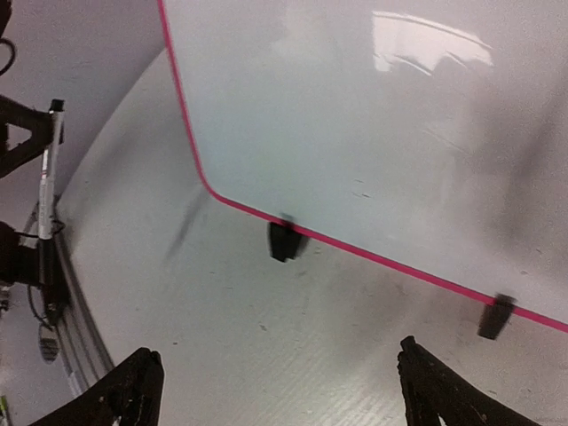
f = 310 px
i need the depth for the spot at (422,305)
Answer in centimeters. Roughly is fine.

It's about 19 centimeters away.

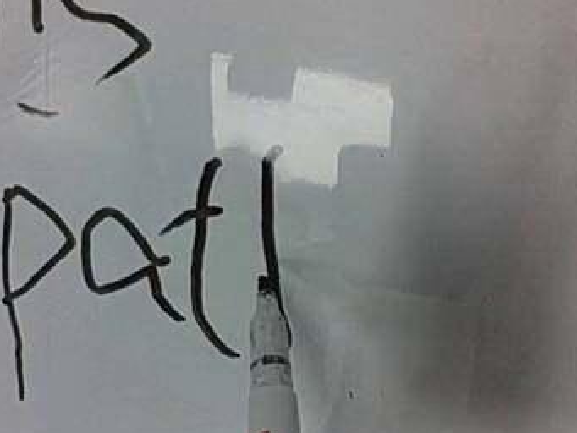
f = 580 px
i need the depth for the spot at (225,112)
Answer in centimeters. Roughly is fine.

It's about 14 centimeters away.

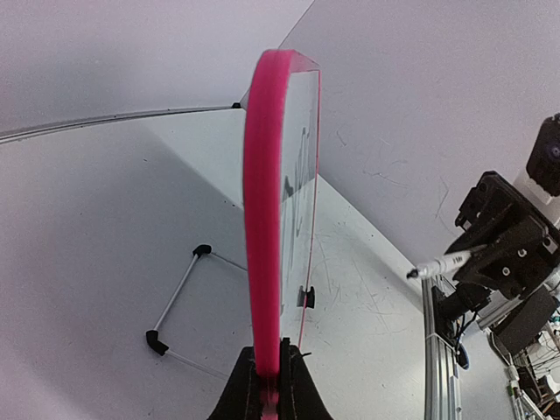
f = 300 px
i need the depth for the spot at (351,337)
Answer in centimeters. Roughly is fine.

It's about 40 centimeters away.

